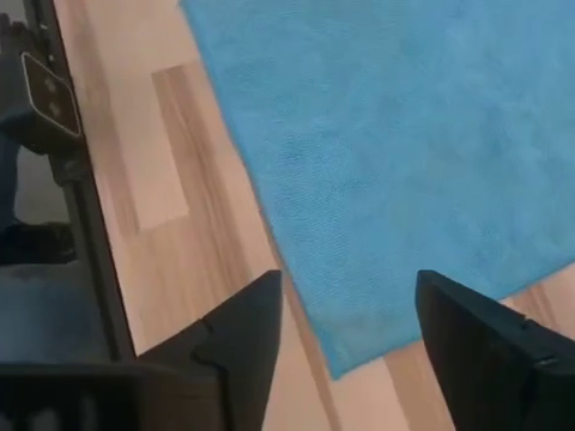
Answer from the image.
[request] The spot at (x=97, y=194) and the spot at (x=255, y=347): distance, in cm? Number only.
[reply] 23.0
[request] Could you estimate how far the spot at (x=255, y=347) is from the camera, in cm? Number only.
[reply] 7.5
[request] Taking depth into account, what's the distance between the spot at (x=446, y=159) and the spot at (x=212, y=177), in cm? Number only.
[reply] 15.8
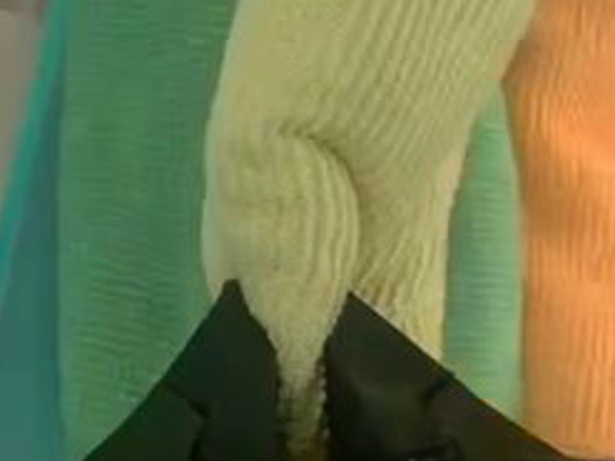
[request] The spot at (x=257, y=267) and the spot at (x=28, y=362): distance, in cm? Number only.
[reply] 8.1
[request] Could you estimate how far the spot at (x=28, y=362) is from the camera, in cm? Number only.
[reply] 15.9
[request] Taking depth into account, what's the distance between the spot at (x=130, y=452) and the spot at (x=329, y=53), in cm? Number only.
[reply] 6.2
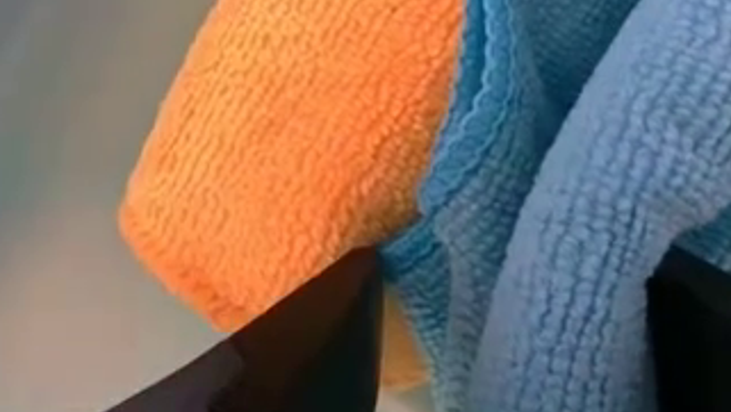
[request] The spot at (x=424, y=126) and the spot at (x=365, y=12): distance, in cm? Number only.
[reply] 1.9
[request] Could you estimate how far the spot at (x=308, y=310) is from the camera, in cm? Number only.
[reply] 8.3
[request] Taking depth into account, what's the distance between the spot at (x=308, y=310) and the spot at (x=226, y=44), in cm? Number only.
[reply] 5.0
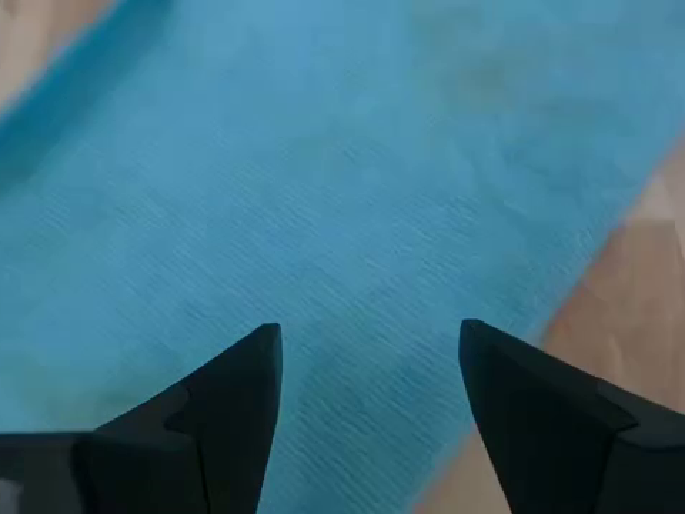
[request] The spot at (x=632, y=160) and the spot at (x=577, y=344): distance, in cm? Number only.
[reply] 6.0
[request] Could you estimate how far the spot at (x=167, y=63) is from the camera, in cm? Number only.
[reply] 17.4
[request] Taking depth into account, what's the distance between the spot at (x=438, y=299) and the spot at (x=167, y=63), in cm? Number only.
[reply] 13.3
